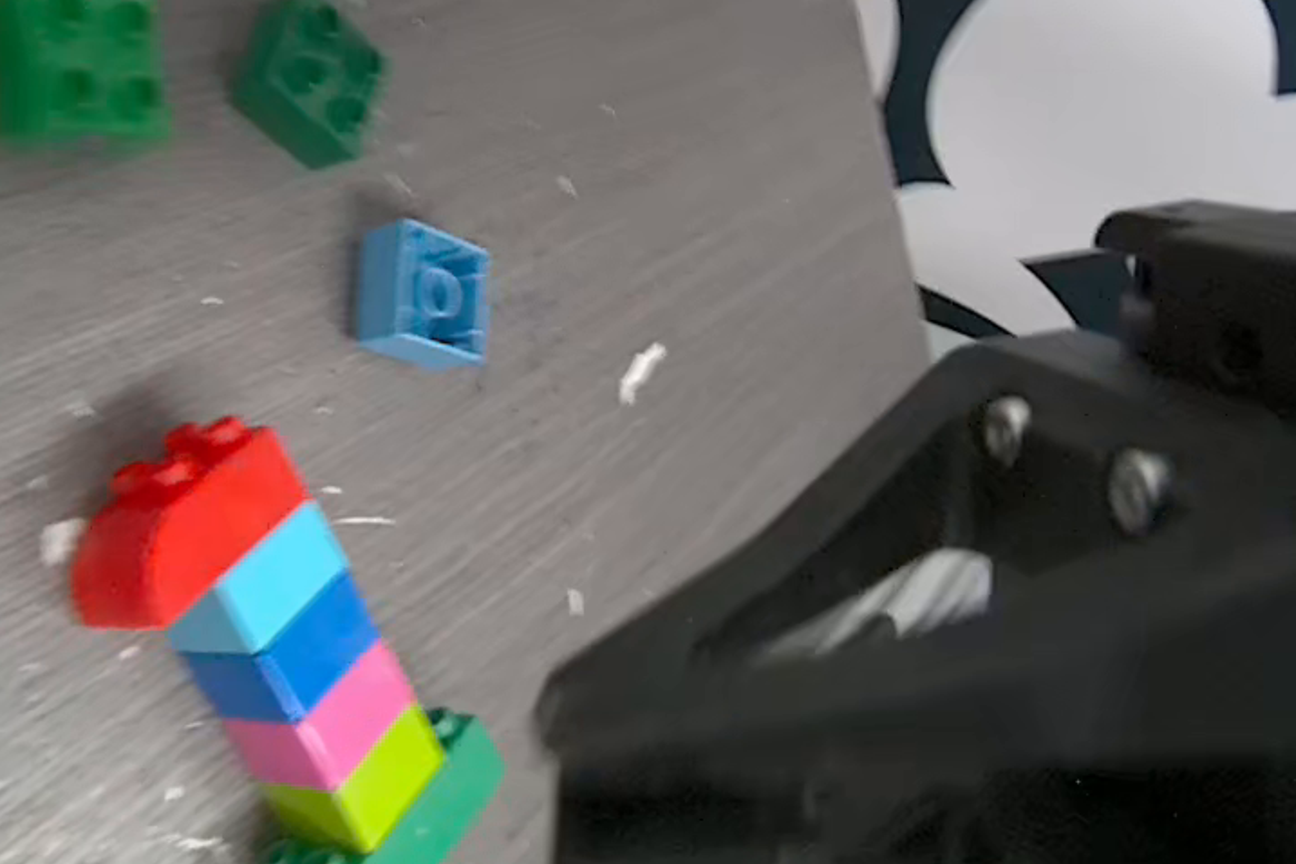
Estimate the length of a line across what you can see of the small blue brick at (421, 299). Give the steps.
True span ≈ 3.8 cm
Edge pixels: (420, 364), (424, 224)
Apparent span = √((424 - 420)² + (364 - 224)²) = 140 px
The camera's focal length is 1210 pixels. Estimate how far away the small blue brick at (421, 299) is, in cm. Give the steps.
Depth = focal length × true span / apparent span = 1210 × 3.8 / 140 = 32.8 cm
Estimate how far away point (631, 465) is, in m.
0.458
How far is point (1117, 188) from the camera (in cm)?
68.4
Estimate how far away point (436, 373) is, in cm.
37.5
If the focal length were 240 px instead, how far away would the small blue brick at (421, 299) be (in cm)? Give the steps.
Depth = focal length × true span / apparent span = 240 × 3.8 / 140 = 6.5 cm
